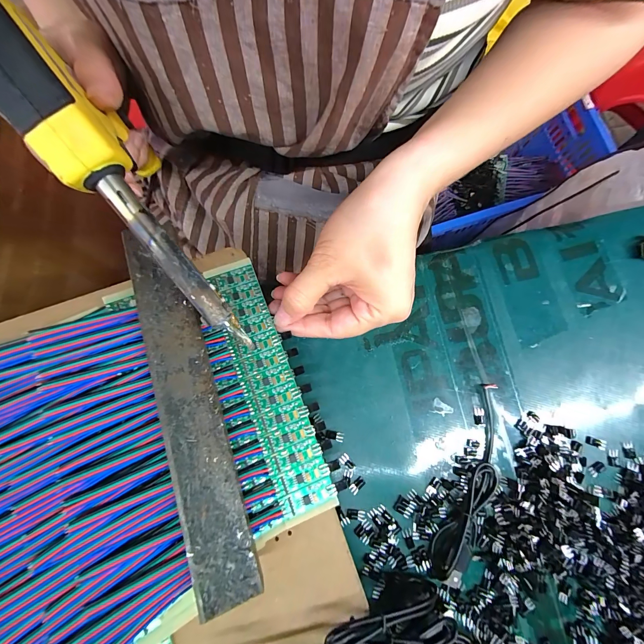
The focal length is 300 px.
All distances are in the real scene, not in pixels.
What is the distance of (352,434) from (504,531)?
11.8 centimetres

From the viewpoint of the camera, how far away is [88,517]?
15.0 cm

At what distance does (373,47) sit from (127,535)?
10.72 inches

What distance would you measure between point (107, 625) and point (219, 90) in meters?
0.280

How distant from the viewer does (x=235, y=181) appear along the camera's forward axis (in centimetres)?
25.4

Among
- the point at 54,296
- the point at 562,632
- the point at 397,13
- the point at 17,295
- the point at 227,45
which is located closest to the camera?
the point at 397,13

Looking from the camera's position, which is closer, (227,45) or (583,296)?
(227,45)

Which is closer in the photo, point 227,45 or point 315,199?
point 227,45

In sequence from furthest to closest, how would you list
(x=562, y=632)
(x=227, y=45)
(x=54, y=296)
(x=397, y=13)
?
(x=54, y=296)
(x=562, y=632)
(x=227, y=45)
(x=397, y=13)

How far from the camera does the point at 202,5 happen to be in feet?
0.459

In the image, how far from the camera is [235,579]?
144mm

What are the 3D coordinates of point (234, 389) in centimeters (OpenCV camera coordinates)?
(-5.4, 4.2, 18.5)

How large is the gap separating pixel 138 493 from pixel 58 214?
1.998ft

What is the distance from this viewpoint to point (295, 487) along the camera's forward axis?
0.173m

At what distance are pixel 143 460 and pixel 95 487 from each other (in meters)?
0.024

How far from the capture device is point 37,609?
0.449 feet

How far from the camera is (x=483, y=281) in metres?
0.236

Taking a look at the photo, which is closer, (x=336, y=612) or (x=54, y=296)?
(x=336, y=612)

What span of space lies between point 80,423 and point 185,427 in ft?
0.185

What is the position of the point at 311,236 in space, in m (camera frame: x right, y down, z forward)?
(-0.010, -0.079, 0.276)

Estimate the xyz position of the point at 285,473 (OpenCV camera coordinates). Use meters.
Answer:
(-0.021, 0.089, 0.175)

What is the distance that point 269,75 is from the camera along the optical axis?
0.173 meters

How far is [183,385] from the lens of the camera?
0.166 meters
